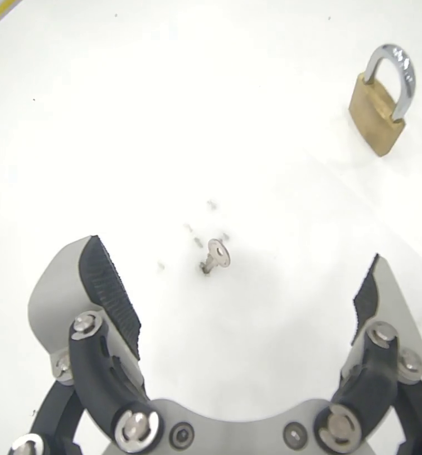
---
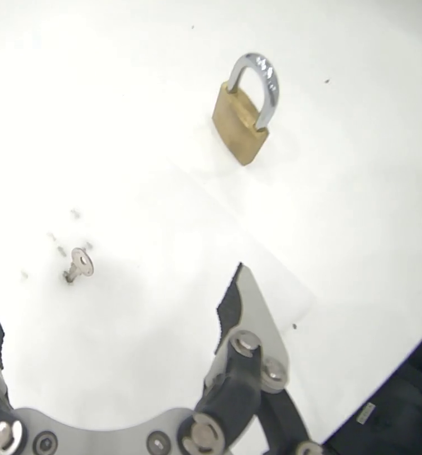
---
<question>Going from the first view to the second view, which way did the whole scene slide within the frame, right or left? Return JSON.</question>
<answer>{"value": "left"}</answer>
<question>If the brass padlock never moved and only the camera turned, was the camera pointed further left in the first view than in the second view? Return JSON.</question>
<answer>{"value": "yes"}</answer>
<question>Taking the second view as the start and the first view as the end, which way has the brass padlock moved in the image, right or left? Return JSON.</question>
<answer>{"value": "right"}</answer>
